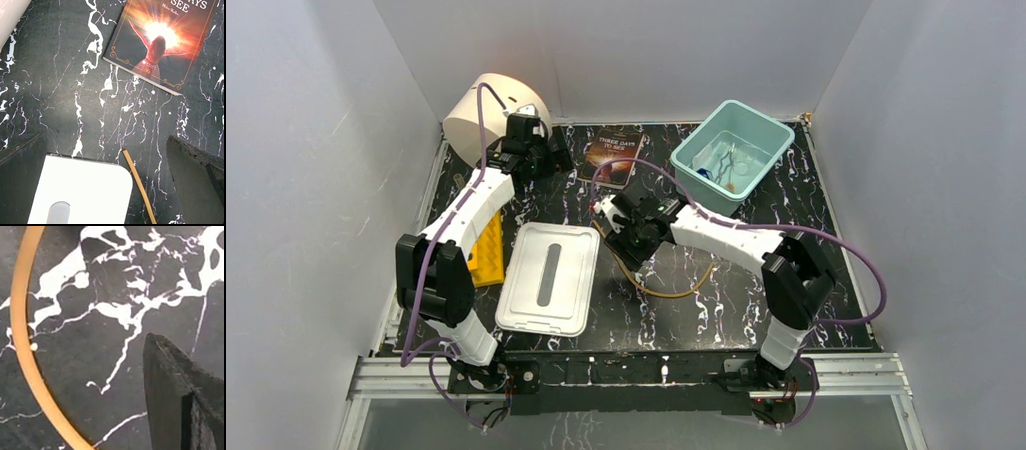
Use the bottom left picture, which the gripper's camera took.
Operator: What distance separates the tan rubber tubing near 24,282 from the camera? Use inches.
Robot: 8.4 in
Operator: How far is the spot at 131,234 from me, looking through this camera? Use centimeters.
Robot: 20.5 cm
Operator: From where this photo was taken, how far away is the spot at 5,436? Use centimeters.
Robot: 26.6 cm
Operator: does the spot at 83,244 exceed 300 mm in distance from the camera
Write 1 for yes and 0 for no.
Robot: 0
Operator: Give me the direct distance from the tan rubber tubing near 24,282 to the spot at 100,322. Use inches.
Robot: 1.6 in
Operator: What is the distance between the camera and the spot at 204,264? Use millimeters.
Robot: 213 mm
